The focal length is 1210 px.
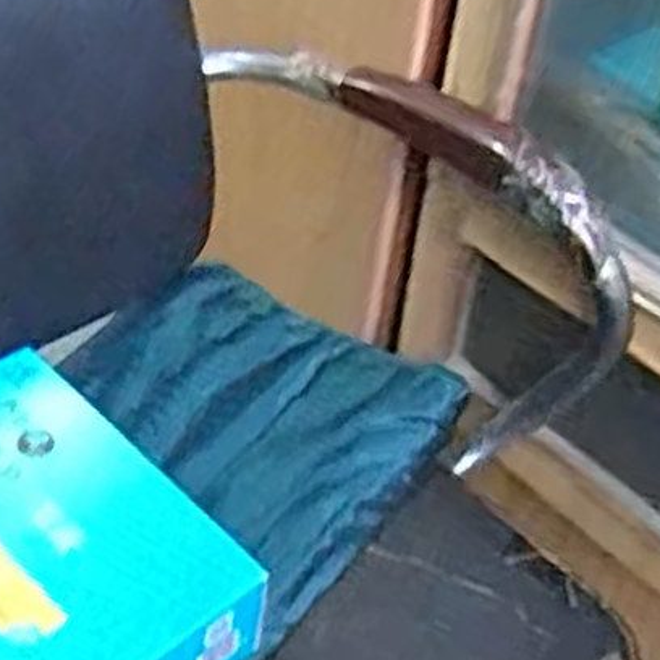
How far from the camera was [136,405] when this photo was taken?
35.92 inches

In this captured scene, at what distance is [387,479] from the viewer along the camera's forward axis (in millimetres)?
866

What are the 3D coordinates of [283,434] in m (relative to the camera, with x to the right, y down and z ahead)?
(-0.035, 0.076, 0.890)

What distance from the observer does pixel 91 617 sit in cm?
68.6

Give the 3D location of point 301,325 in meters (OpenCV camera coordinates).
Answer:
(-0.024, -0.004, 0.975)

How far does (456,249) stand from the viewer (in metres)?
0.898

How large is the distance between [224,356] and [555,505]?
28.1 cm

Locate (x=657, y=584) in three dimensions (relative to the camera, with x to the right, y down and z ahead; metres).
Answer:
(0.239, 0.187, 0.927)

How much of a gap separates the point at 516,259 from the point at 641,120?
0.437 feet

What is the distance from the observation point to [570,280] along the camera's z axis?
81.8 centimetres

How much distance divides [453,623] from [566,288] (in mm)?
234

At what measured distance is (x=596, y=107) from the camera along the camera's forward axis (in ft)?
2.606

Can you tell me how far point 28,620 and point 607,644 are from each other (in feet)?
1.259

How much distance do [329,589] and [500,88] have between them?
363mm

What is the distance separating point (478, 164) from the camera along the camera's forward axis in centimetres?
80.2

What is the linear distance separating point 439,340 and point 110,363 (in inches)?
10.17

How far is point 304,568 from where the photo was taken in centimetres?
82.9

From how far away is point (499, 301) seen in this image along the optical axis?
891mm
